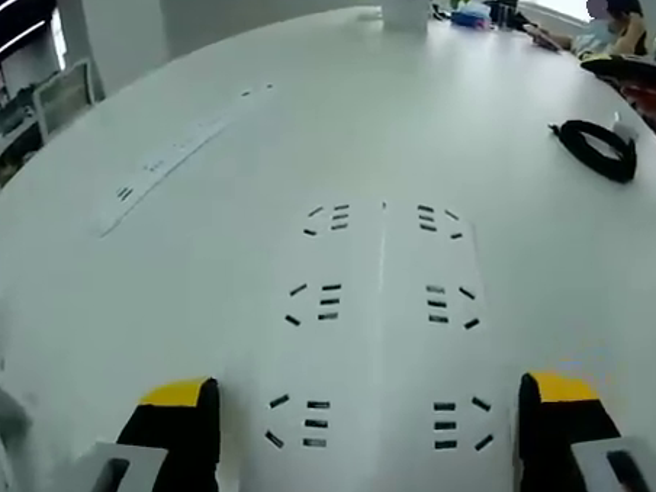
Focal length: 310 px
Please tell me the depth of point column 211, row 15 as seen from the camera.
It's about 84 in away.
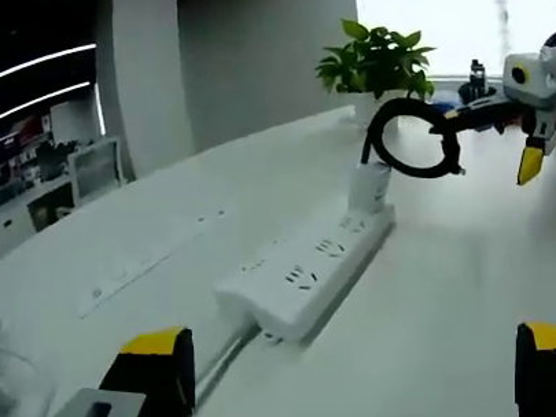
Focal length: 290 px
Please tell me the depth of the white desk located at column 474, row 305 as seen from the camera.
It's about 7 in away.
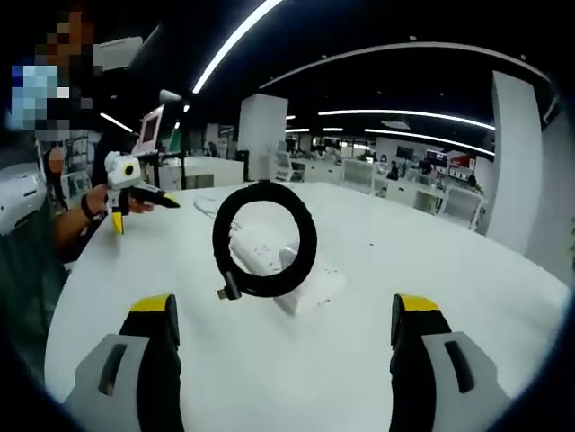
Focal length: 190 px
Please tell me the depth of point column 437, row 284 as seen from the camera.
It's about 10 in away.
